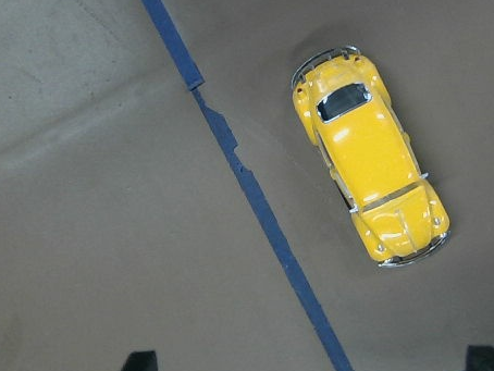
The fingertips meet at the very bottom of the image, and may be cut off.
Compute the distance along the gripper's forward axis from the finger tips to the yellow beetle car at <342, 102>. 4.1 in.
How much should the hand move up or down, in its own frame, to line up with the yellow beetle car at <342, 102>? 3.3 in up.
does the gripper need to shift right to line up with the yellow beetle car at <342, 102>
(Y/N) Y.
